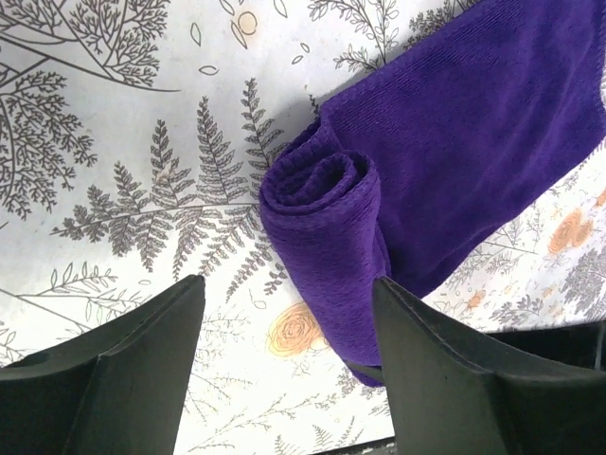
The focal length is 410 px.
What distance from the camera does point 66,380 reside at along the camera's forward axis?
0.196ft

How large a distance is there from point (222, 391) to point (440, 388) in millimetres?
169

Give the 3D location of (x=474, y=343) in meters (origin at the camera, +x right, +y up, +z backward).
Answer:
(0.036, -0.024, -0.086)

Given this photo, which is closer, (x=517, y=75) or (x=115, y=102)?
(x=115, y=102)

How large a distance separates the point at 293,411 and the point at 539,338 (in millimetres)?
161

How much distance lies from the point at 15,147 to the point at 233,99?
0.239 ft

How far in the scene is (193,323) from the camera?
0.441ft

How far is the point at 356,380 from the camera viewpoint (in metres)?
0.296

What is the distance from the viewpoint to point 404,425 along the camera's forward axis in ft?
0.354

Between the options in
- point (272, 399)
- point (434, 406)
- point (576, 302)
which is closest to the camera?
point (434, 406)

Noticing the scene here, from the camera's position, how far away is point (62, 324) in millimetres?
155

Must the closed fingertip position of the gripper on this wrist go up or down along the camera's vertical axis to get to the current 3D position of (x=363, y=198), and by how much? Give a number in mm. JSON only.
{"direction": "up", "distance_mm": 32}

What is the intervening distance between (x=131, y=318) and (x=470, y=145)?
0.200 m

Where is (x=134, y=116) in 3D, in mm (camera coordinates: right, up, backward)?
(-57, 38, -137)

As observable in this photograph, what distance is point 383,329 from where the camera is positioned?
0.132m

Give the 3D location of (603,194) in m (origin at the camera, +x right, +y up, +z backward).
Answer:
(0.284, 0.031, -0.388)

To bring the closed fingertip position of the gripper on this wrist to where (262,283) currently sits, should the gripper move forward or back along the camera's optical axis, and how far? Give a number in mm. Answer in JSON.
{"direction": "forward", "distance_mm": 54}

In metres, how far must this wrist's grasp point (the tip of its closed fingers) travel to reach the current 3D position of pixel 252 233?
0.045

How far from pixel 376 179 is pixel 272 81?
0.182ft

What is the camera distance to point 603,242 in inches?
17.65

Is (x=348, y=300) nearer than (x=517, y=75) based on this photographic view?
Yes

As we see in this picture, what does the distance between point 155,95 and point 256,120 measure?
4.0 centimetres

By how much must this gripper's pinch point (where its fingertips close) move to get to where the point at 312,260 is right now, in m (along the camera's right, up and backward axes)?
(0.010, 0.008, -0.015)

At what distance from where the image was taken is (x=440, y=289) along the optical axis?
0.994 feet

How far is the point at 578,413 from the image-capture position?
0.157 ft

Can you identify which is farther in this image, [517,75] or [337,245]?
[517,75]

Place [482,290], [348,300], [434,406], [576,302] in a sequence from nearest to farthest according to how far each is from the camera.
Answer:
1. [434,406]
2. [348,300]
3. [482,290]
4. [576,302]
